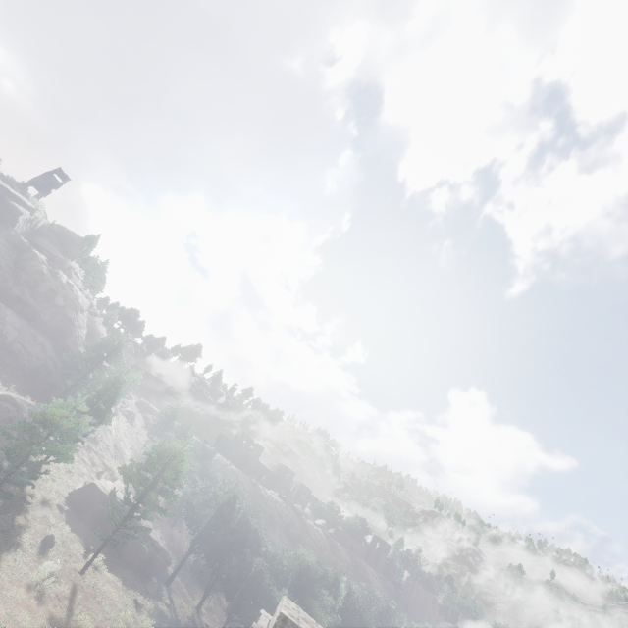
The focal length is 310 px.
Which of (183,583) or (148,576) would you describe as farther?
(183,583)

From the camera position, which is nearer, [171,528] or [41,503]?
[41,503]

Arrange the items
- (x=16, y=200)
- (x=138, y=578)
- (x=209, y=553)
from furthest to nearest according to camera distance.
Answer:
(x=16, y=200), (x=209, y=553), (x=138, y=578)

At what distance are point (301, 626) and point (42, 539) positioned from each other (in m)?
29.3

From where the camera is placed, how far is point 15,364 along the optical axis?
129ft

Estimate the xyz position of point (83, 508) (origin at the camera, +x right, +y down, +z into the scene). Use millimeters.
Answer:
(-23003, 19472, 31391)

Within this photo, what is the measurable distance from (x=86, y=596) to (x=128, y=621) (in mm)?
3902

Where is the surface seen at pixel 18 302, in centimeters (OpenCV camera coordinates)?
(-3978, -152, 4222)

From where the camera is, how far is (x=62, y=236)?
63.8 meters

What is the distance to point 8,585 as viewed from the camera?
1905cm

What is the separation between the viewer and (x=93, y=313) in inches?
2372

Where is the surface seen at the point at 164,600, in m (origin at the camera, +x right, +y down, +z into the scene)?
(-15.40, 29.43, 32.31)

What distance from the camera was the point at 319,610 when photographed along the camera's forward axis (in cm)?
3556

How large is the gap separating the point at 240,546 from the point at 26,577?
82.6ft

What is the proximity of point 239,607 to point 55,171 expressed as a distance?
86.7 meters

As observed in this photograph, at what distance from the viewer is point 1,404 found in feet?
100

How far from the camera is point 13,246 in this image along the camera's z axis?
157 ft

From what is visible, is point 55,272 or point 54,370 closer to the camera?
point 54,370

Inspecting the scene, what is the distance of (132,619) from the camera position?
25250 mm

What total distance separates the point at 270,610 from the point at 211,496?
45.3 feet

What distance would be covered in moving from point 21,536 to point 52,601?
5.19 metres

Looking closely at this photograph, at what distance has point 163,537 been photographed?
1924 inches

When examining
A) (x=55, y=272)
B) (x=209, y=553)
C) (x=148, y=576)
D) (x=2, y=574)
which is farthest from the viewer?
(x=55, y=272)
